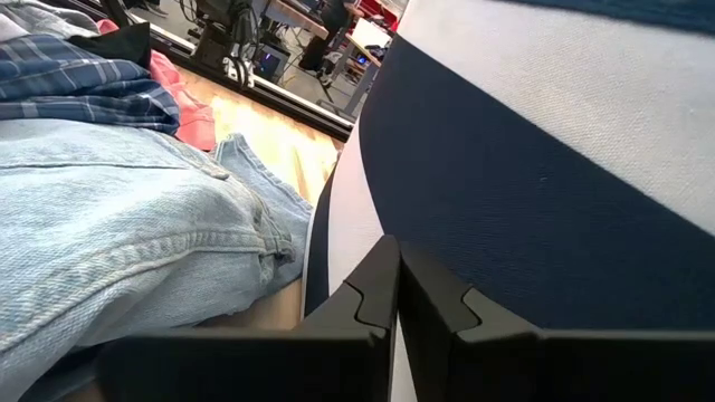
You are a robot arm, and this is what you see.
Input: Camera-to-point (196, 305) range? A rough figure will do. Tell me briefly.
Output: Somewhere near 18 centimeters.
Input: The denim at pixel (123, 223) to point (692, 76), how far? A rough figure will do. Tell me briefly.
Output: About 18 centimeters apart.
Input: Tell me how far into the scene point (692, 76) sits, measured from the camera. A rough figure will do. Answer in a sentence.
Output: The depth is 7 centimeters.
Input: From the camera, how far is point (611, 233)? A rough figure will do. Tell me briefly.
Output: Looks like 7 centimeters.
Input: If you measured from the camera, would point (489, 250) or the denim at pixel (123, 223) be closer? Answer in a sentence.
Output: Point (489, 250) is the nearer one.
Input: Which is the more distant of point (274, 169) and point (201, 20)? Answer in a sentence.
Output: The more distant is point (201, 20).
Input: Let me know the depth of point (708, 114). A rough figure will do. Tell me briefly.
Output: 6 centimeters.
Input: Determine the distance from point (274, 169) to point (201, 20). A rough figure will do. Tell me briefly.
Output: Straight line: 31 centimeters.
